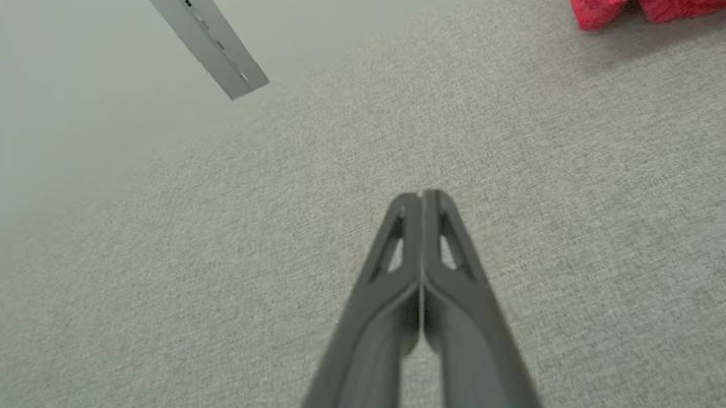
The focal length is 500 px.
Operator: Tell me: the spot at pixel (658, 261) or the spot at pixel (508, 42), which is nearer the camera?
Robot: spot at pixel (658, 261)
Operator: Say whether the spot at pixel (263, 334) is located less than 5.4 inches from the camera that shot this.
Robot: No
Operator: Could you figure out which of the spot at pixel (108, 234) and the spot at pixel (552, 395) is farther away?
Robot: spot at pixel (108, 234)
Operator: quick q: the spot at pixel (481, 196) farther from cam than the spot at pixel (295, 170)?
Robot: No
